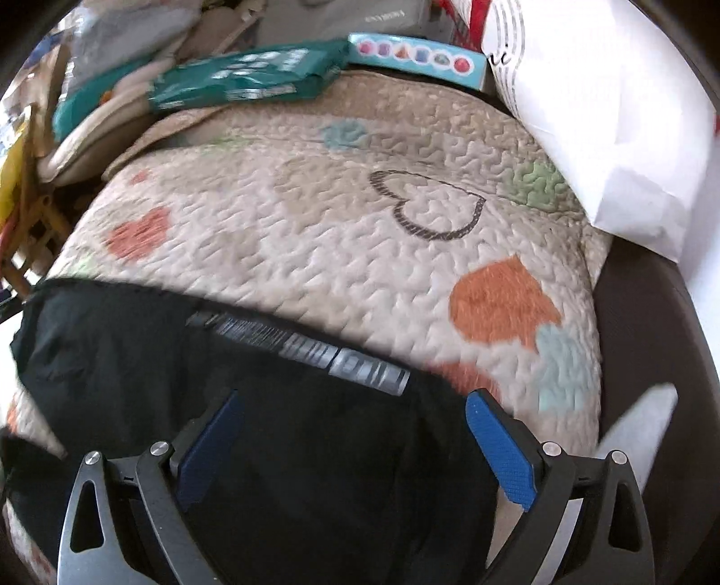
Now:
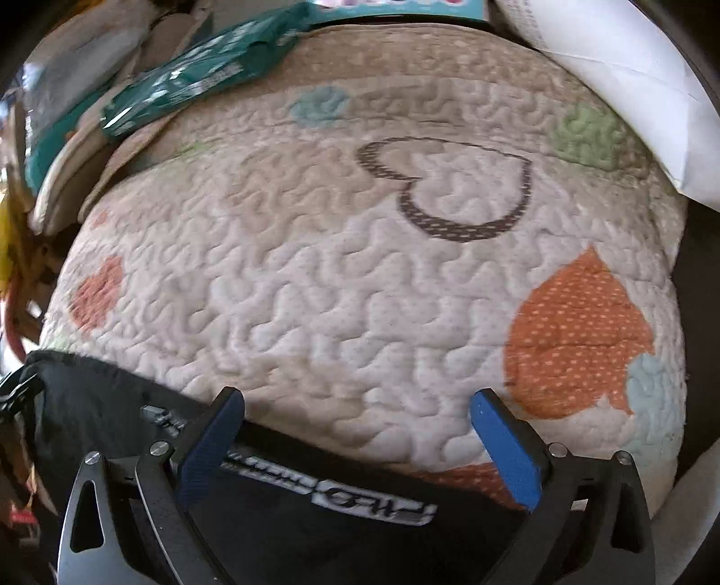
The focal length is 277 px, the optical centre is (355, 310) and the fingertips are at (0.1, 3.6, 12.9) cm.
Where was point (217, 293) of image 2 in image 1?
[265, 246]
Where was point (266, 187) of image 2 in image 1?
[305, 185]
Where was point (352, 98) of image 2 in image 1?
[369, 134]
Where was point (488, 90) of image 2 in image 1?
[467, 145]
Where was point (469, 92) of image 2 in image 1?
[453, 145]
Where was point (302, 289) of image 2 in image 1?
[329, 251]
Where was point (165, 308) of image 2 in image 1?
[217, 251]
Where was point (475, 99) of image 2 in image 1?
[456, 151]
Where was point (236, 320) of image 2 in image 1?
[280, 264]
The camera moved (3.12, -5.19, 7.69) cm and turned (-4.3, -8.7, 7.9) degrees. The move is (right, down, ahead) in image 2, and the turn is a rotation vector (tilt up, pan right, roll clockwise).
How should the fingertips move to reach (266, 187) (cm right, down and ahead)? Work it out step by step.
In image 1: (305, 185)
Lens distortion: large, but it has little effect on this depth
Without the rotation = (305, 185) rotated by (4.3, 8.7, -7.9) degrees = (328, 167)
Parallax in x = 328 - 266 = 62 px
Pixels from centre = 328 - 355 = -27 px
Depth = (focal length * move right - pixels from centre * move ahead) / parallax = (277 * 3.12 - (-27) * 7.69) / 62 = (864.24 - (-207.63)) / 62 = 1071.87 / 62 = 17.3 cm
Right of the camera: about -6.3 cm
Down from the camera: about -8.6 cm
From the fingertips = (right, down, depth) - fingertips = (-6.3, -8.6, 17.3) - (0.1, 3.6, 12.9) = (-6.4, -12.2, 4.4) cm
Between the fingers? no
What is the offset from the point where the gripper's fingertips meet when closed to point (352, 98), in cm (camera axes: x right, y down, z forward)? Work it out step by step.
In image 1: (369, 134)
Lens distortion: large, but it has little effect on this depth
Without the rotation = (369, 134) rotated by (4.3, 8.7, -7.9) degrees = (386, 97)
Parallax in x = 386 - 352 = 34 px
Pixels from centre = 386 - 355 = 31 px
Depth = (focal length * move right - pixels from centre * move ahead) / parallax = (277 * 3.12 - 31 * 7.69) / 34 = (864.24 - 238.39) / 34 = 625.85 / 34 = 18.4 cm
Right of the camera: about -0.3 cm
Down from the camera: about -17.9 cm
From the fingertips = (right, down, depth) - fingertips = (-0.3, -17.9, 18.4) - (0.1, 3.6, 12.9) = (-0.4, -21.5, 5.5) cm
Between the fingers? no
